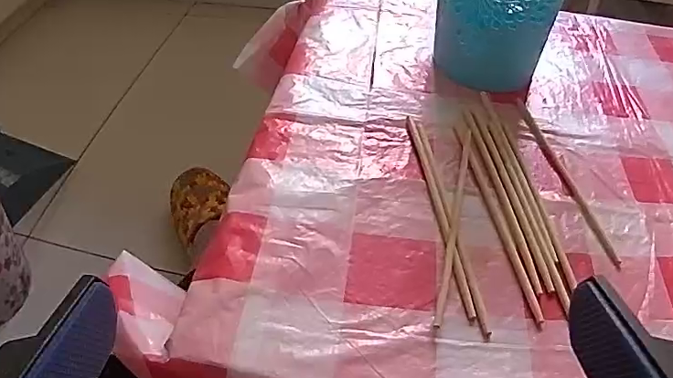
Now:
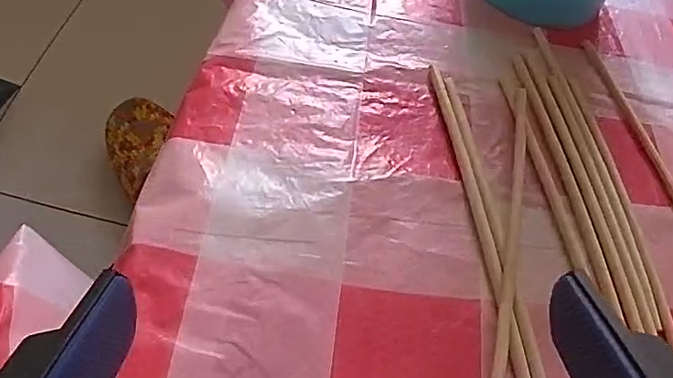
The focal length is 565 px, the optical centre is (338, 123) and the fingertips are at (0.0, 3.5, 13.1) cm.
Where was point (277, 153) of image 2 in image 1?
[313, 165]
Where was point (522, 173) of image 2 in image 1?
[465, 178]
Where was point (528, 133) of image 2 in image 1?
[470, 156]
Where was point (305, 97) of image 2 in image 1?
[328, 135]
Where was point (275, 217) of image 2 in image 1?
[313, 197]
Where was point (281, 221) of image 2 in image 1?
[316, 199]
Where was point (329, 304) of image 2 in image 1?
[346, 241]
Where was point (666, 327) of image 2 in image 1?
[562, 262]
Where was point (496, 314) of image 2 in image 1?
[445, 248]
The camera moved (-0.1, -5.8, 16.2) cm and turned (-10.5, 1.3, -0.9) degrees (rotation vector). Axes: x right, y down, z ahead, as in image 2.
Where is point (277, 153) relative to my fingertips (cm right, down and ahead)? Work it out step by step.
Same point in image 1: (313, 165)
Lens distortion: small
Corrected for the turn = (313, 165) rotated by (10.5, -1.3, 0.9) degrees = (300, 61)
Parallax in y = 61 - 153 = -92 px
Pixels from centre = 61 - 123 = -62 px
Depth = (focal length * move down - pixels from centre * move ahead) / parallax = (565 * (-5.8) - (-62) * 16.2) / (-92) = (-3277 - (-1004.4)) / (-92) = -2272.6 / (-92) = 24.7 cm
Right of the camera = (x - centre x) * depth / focal length = (277 - 338) * 24.7 / 565 = -2.7 cm
Down from the camera = (y - centre y) * depth / focal length = (153 - 123) * 24.7 / 565 = 1.3 cm
Offset = (right, down, depth) - fingertips = (-2.7, 1.3, 24.7) - (0.0, 3.5, 13.1) = (-2.7, -2.2, 11.6) cm
If I closed now, would that point be between the fingertips? no
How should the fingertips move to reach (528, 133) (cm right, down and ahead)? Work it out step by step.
Same point in image 1: (470, 156)
Lens distortion: small
Corrected for the turn = (470, 156) rotated by (10.5, -1.3, 0.9) degrees = (458, 54)
Parallax in y = 54 - 133 = -79 px
Pixels from centre = 54 - 123 = -69 px
Depth = (focal length * move down - pixels from centre * move ahead) / parallax = (565 * (-5.8) - (-69) * 16.2) / (-79) = (-3277 - (-1117.8)) / (-79) = -2159.2 / (-79) = 27.3 cm
Right of the camera ≈ 9.5 cm
Down from the camera ≈ 0.5 cm
Offset = (right, down, depth) - fingertips = (9.5, 0.5, 27.3) - (0.0, 3.5, 13.1) = (9.5, -3.0, 14.2) cm
If I closed now, would that point be between the fingertips? no
